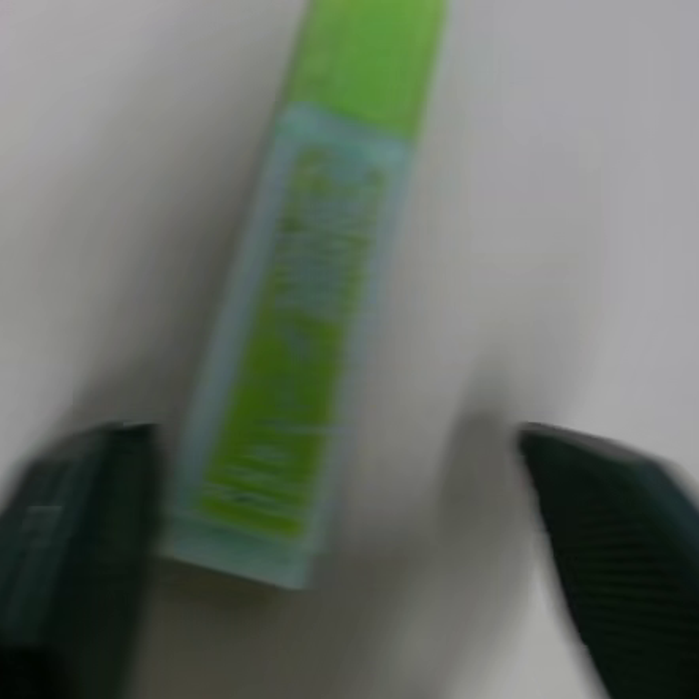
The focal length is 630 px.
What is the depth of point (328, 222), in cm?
9.5
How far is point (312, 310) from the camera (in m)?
0.093
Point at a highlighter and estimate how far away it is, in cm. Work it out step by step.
Pixel: (307, 301)
Edge pixels: (233, 261), (375, 297)
Size in pixels = √((375 - 233)² + (297 - 261)²) = 146 px
Physical size ≈ 2.2 cm
Depth = focal length × physical size / size in pixels = 630 × 2.2 / 146 = 9.5 cm
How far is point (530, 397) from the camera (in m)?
0.112
